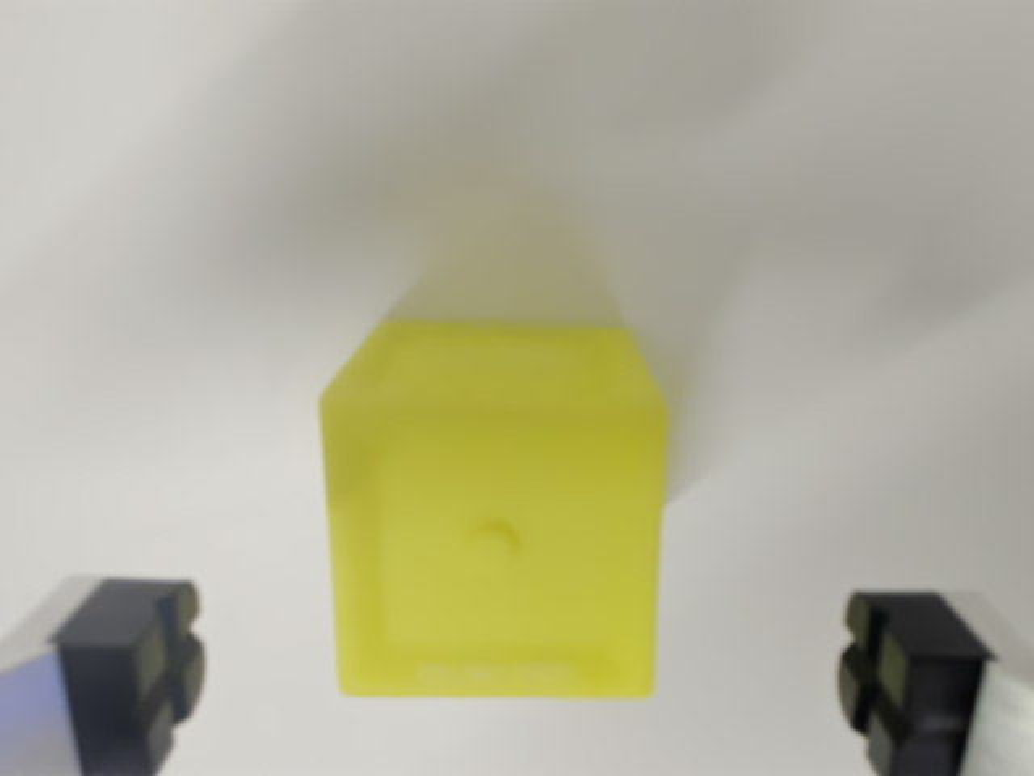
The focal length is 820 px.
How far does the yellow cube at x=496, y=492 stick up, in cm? It's 5.3 centimeters tall.
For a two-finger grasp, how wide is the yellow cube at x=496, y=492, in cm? About 5.4 centimeters.
